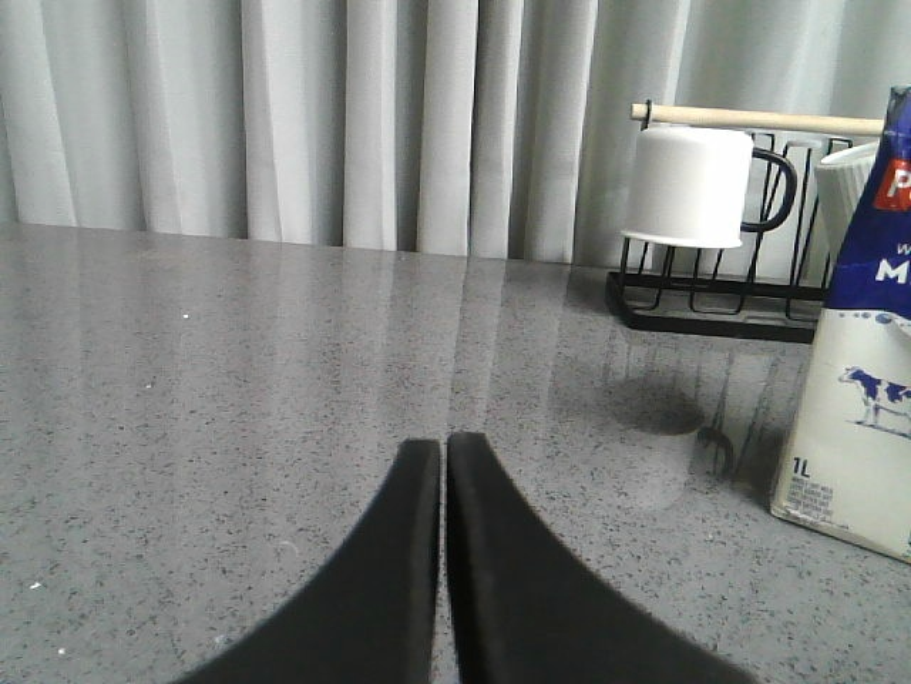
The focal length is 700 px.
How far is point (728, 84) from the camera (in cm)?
74.5
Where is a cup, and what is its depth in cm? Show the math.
Position in the image: (691, 171)
Edge pixels: (632, 182), (794, 195)
Apparent size = √((794 - 632)² + (195 - 182)²) = 163 px
Real size ≈ 12.5 cm
Depth = focal length × real size / apparent size = 700 × 12.5 / 163 = 53.7 cm
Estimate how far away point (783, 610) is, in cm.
28.1
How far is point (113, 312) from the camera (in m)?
0.545
